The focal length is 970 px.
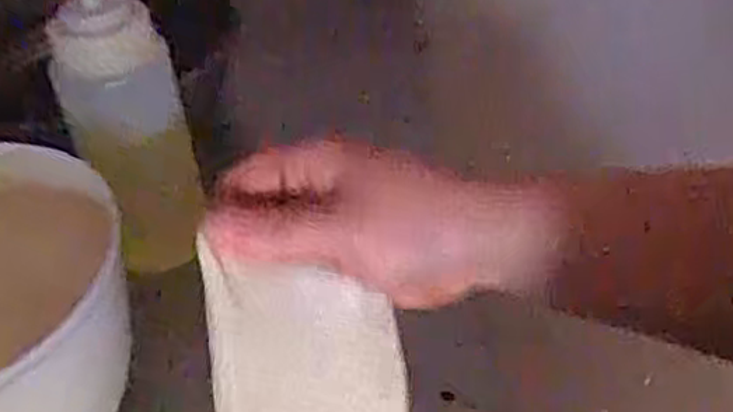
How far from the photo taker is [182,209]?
56.9 centimetres

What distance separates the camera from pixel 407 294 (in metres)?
0.412

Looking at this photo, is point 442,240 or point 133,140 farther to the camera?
point 133,140

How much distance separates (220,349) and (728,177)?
211 mm

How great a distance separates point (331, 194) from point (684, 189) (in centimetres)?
14.1

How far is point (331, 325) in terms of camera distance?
0.375 meters

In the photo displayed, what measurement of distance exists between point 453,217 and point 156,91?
9.12 inches

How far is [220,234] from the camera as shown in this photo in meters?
0.375

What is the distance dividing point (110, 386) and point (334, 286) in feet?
0.535

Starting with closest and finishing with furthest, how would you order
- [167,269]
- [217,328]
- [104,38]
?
[217,328] < [104,38] < [167,269]

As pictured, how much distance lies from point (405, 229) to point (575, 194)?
0.227ft

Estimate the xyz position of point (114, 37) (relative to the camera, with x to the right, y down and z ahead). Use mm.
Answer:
(-136, -91, 528)

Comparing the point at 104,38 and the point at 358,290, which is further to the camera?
the point at 104,38

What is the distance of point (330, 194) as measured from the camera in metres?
0.377

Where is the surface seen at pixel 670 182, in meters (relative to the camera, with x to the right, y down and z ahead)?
(0.121, -0.009, 0.386)

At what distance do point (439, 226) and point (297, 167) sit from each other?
0.061 metres

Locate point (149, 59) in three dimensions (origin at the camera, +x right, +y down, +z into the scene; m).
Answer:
(-0.120, -0.081, 0.541)

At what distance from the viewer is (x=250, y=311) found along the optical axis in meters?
0.373

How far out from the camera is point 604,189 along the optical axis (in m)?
0.387

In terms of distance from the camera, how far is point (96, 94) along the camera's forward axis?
1.763 feet

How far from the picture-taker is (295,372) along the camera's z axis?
370mm

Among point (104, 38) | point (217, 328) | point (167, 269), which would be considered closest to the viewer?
point (217, 328)
